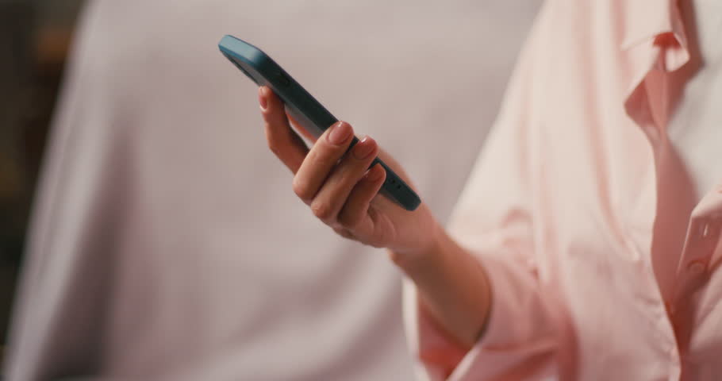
The camera is separated from the smartphone by 0.536 metres.
In camera coordinates, the spot at x=677, y=83 has a depth of 0.667 metres.
The distance between the lens and the spot at x=603, y=258 is 0.661 metres.
The distance between the lens and the spot at x=552, y=103 is 0.721 metres.
